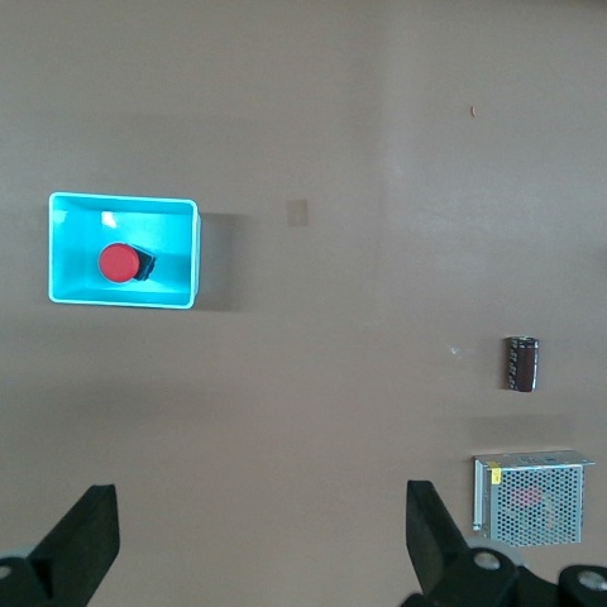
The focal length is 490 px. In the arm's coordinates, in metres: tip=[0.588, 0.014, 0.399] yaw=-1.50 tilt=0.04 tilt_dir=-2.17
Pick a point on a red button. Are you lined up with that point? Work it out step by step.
Red button: pixel (119, 262)
Spot straight below the gripper: (276, 323)
Offset right in the picture ~ -0.150 m
Offset up in the picture ~ 0.075 m
Picture right, in the arm's axes = (cos(yaw), sin(yaw)) = (cos(-1.50), sin(-1.50)) = (0.071, -0.997)
Picture up, in the arm's axes = (-sin(yaw), cos(yaw)) = (0.997, 0.071)
Move = offset right * picture right + offset up * picture up = -0.150 * (0.071, -0.997) + 0.075 * (0.997, 0.071) = (0.064, 0.155) m
New position = tip + move = (0.588, 0.014) + (0.064, 0.155) = (0.652, 0.169) m
Length of the move = sqrt(0.064**2 + 0.155**2) = 0.168 m
Lined up (within 0.02 m)? 0.168 >= 0.02, so no
